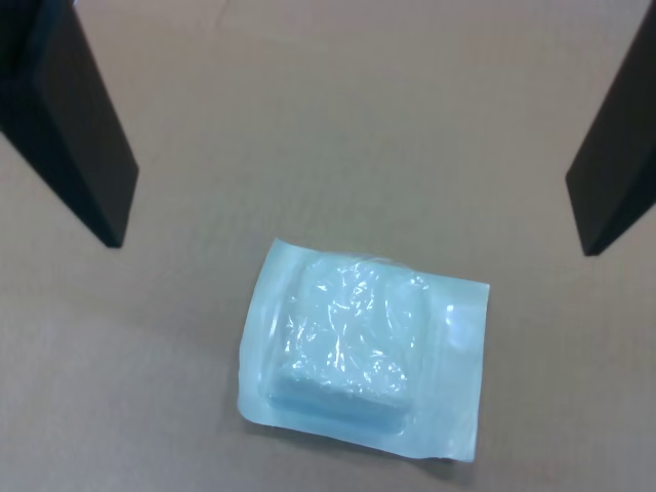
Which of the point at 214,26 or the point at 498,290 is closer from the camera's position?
the point at 498,290

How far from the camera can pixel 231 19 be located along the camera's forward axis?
316 millimetres

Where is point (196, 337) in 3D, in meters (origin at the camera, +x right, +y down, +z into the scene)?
(-0.050, 0.034, 0.234)

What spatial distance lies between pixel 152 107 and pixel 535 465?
215 millimetres

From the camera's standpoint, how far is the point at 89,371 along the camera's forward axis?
22.5 centimetres

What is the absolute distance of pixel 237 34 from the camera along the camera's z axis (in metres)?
0.312

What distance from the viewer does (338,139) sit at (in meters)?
0.285

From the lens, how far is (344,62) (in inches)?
12.14

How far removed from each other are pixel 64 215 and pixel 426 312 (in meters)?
0.148

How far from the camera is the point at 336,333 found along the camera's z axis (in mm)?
210

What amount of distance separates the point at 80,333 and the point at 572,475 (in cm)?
18.1

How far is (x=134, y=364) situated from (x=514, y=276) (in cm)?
15.0

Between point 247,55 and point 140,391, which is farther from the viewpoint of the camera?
point 247,55

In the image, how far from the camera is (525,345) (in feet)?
0.796

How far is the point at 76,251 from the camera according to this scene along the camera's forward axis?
9.77 inches

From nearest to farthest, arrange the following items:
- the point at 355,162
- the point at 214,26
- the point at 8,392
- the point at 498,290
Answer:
the point at 8,392, the point at 498,290, the point at 355,162, the point at 214,26

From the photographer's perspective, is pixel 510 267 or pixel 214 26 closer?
pixel 510 267

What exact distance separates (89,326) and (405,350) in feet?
0.378

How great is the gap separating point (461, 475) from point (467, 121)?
0.158 m

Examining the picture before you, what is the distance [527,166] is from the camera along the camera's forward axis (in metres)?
0.285

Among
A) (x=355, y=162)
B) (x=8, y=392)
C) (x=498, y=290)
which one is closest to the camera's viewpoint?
(x=8, y=392)

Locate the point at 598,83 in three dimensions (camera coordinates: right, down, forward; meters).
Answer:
(0.131, -0.079, 0.313)

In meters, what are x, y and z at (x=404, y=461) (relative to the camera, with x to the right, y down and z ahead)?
(0.025, 0.075, 0.218)
